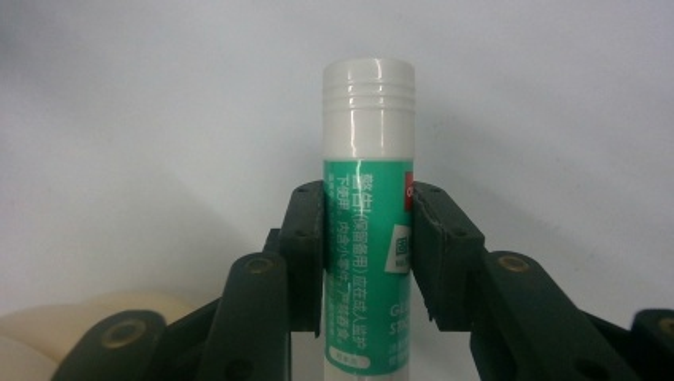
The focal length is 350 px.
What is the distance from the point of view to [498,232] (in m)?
0.135

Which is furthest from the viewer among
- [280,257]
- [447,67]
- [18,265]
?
[18,265]

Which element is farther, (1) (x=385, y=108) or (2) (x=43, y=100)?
(2) (x=43, y=100)

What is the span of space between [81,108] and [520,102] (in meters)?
0.218

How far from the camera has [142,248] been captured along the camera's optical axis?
0.534 feet

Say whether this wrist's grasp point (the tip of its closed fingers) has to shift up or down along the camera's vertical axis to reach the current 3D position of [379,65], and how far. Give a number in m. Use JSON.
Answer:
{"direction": "up", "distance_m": 0.031}

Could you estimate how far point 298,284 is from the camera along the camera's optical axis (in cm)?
6.5

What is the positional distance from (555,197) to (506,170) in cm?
2.1

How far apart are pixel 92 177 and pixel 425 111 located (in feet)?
0.547

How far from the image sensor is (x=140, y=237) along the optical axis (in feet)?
0.538

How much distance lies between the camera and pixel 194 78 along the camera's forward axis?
0.572 ft

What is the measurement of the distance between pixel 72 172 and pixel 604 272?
245 millimetres

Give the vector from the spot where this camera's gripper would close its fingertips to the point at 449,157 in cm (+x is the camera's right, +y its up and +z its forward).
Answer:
(3.8, 2.0, 3.1)

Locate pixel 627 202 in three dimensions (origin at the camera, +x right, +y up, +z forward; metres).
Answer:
(0.109, -0.005, 0.128)

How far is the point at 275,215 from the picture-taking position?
0.503 ft

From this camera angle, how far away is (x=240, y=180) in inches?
6.28

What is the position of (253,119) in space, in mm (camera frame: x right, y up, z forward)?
(-39, 33, 164)

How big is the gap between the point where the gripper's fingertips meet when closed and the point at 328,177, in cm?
3.9

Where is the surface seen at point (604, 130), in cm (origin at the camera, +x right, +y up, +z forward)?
(10.5, 2.3, 13.4)

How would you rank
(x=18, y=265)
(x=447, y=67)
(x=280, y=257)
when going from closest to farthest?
(x=280, y=257), (x=447, y=67), (x=18, y=265)

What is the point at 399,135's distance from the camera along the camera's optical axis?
71mm

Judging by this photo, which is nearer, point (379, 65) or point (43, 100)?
point (379, 65)

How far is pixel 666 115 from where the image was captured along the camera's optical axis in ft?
0.430

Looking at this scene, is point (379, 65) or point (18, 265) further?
point (18, 265)

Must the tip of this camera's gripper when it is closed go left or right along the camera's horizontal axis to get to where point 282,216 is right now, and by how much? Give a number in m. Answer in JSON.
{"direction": "left", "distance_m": 0.033}

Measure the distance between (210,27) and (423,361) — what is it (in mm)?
186

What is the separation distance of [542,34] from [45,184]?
0.251 meters
